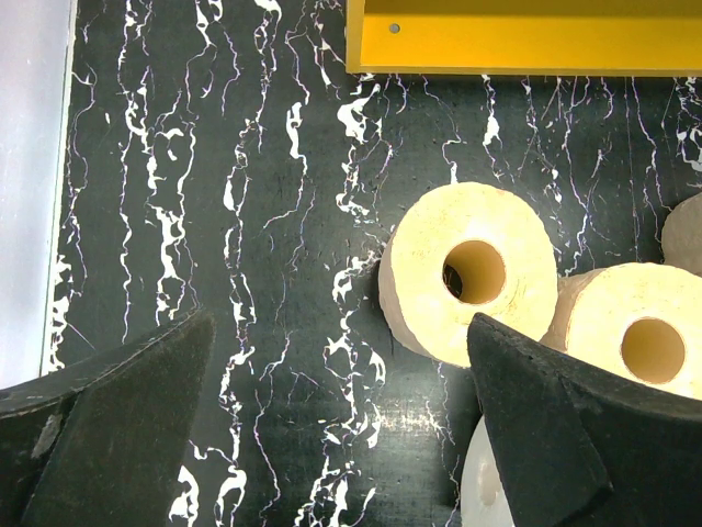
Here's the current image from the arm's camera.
Turning the camera which way, right or left, would fail to move the tan roll at pixel (474, 230) toward the centre of the frame? left
After trading the spots of the loose-sheet roll at pixel (625, 318) and the tan roll at pixel (474, 230), which way would the loose-sheet roll at pixel (625, 318) have moved in the picture, right or left? left
With col = int(2 * x / width), which index would the loose-sheet roll at pixel (625, 318) get, column 1 or column 0? column 1
